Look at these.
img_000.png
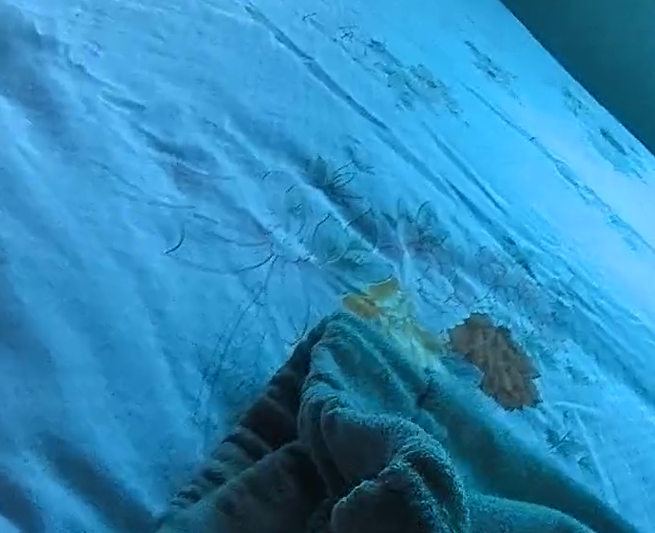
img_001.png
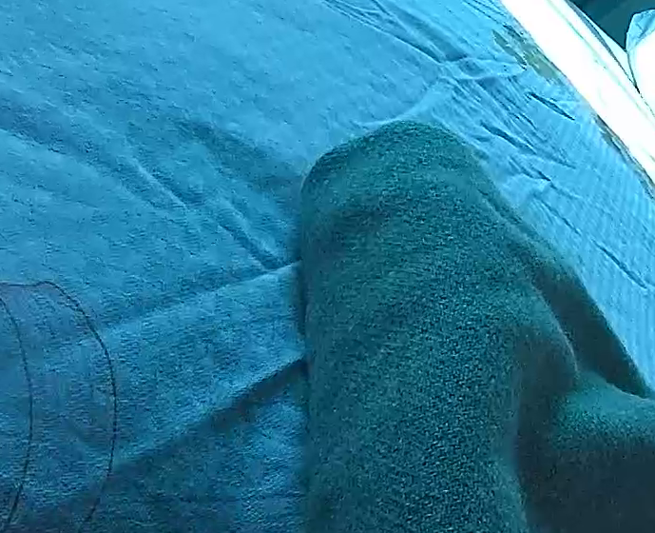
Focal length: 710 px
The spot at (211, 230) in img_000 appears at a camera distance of 307 mm.
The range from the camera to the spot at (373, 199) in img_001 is 187 mm.
